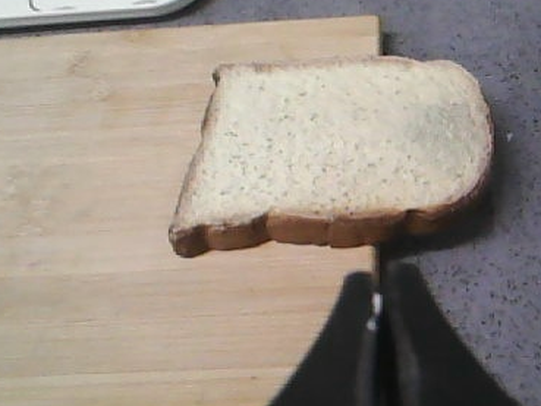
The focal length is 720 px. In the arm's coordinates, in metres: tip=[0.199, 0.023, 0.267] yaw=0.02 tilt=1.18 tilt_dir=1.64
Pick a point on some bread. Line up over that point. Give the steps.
Bread: pixel (339, 153)
Spot straight below the gripper: below the image
Gap right in the image ~ -0.036 m
Gap up in the image ~ 0.164 m
Image right, in the arm's axes = (cos(yaw), sin(yaw)) = (cos(0.02), sin(0.02)) = (1.000, 0.020)
Image up, in the arm's axes = (-sin(yaw), cos(yaw)) = (-0.020, 1.000)
Move = gap right * image right + gap up * image up = -0.036 * (1.000, 0.020) + 0.164 * (-0.020, 1.000) = (-0.039, 0.163) m
Goal = tip + move = (0.199, 0.023) + (-0.039, 0.163) = (0.160, 0.186) m
Length of the move = sqrt((-0.039)**2 + 0.163**2) = 0.168 m
Lined up to begin with (within 0.02 m)? 0.168 >= 0.02, so no
